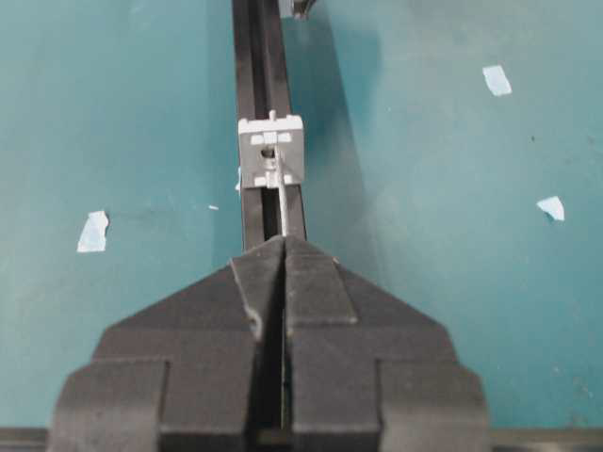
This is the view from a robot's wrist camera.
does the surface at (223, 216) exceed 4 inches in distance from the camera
Yes
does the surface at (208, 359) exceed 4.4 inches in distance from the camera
No
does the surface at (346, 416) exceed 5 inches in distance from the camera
No
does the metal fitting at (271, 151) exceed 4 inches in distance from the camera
Yes
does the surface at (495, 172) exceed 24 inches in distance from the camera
No
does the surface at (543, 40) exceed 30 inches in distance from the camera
No
